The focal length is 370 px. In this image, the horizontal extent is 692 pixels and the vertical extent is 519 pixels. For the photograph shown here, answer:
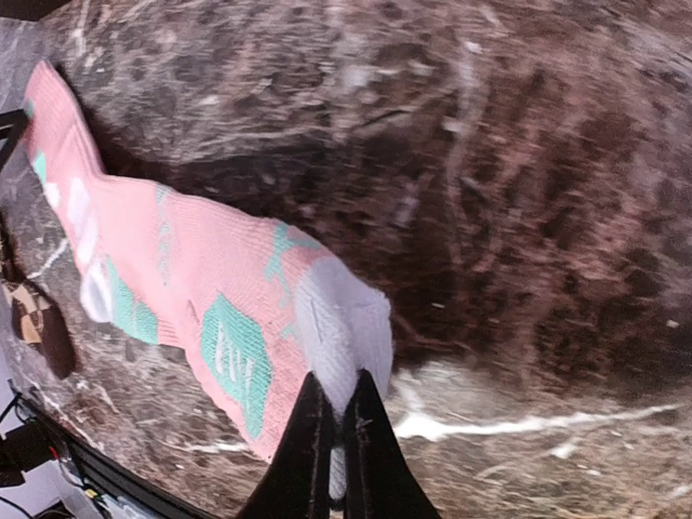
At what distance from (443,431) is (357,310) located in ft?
0.246

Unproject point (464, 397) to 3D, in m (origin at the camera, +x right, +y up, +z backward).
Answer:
(0.047, -0.050, -0.123)

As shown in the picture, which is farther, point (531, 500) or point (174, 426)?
point (174, 426)

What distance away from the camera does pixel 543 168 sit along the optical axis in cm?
9.9

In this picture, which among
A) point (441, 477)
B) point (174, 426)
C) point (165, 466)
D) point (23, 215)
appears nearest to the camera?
point (441, 477)

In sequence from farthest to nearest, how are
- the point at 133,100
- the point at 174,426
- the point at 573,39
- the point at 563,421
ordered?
the point at 174,426 → the point at 133,100 → the point at 563,421 → the point at 573,39

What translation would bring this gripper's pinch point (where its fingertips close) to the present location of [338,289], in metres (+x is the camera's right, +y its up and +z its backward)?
(0.000, 0.023, -0.010)

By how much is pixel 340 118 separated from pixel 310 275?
6.4 cm

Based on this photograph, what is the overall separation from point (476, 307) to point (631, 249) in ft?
0.184

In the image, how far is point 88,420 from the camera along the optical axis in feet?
0.936

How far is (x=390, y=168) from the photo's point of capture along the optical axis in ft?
0.396

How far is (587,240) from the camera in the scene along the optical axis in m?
0.096

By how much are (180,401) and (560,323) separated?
20.2cm

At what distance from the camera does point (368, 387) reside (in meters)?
0.069

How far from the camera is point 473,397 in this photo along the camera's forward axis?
12.1 cm

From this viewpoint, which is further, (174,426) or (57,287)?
(57,287)

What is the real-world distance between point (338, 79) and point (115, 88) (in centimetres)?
15.1

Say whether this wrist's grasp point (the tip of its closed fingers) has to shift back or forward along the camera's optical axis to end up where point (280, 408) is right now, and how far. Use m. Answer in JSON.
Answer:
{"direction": "forward", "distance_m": 0.036}

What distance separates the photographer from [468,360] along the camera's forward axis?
4.74 inches

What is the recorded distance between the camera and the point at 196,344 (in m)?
0.158

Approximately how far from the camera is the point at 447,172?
11.3cm

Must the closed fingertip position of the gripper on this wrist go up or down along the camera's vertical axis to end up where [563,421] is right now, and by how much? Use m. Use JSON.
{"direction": "down", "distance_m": 0.028}

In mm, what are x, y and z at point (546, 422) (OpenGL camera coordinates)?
(76, -58, -110)

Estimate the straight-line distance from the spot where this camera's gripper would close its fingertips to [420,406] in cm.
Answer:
6.5

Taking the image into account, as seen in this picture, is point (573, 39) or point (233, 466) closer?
point (573, 39)

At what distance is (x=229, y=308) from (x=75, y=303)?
206 millimetres

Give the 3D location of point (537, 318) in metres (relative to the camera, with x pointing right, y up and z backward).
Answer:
(0.066, -0.019, -0.107)
